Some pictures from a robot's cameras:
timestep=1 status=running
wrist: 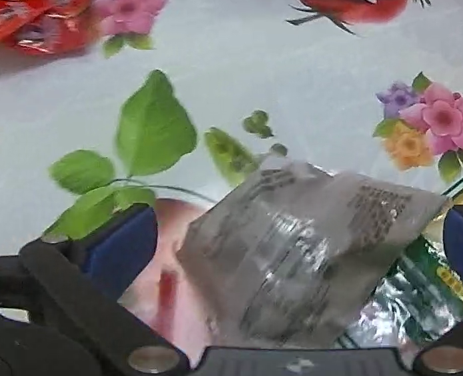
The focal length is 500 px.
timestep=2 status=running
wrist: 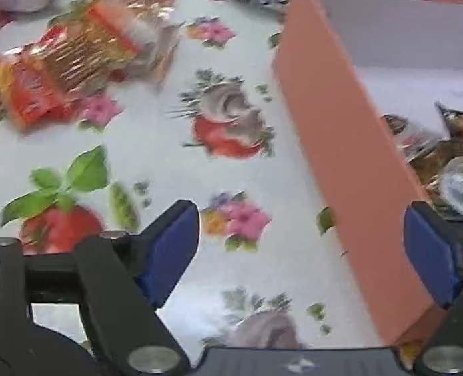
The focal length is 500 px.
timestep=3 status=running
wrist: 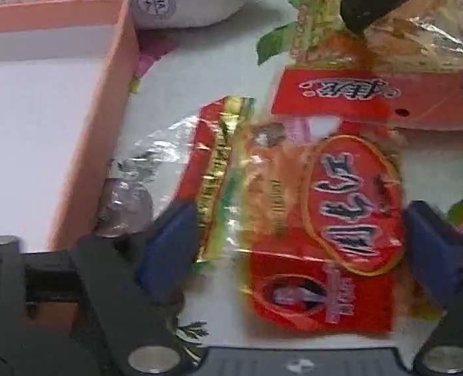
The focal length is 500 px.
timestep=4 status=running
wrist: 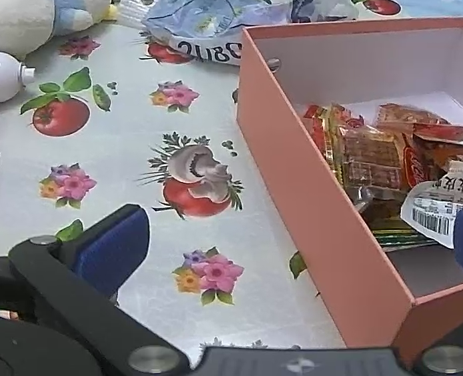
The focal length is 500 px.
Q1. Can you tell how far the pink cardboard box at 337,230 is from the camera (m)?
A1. 0.350 m, roughly.

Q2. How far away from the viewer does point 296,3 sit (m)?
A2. It's about 0.593 m away.

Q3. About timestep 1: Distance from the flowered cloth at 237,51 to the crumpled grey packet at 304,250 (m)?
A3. Estimated: 0.128 m.

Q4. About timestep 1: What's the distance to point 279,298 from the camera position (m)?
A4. Close to 0.143 m.

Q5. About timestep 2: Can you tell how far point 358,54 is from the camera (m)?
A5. Looks like 0.555 m.

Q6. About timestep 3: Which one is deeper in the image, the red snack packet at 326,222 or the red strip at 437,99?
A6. The red strip.

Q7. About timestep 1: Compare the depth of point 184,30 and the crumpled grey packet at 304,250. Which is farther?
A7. It would be point 184,30.

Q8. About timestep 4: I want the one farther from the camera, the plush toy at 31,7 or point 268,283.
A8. The plush toy at 31,7 is further.

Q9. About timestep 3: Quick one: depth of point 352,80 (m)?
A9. It's 0.192 m away.

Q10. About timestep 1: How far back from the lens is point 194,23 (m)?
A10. It's roughly 0.245 m from the lens.

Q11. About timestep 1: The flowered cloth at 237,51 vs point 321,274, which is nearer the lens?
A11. Looks like point 321,274.

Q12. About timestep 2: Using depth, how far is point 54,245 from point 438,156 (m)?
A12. The distance is about 0.330 m.

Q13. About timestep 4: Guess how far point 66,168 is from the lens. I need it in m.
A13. Roughly 0.496 m from the viewpoint.

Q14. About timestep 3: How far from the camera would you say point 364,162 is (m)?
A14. Somewhere near 0.161 m.

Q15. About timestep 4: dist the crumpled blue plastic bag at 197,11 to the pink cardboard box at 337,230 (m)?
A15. Best guess: 0.456 m.

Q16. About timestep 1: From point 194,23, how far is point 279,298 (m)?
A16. It's about 0.157 m.

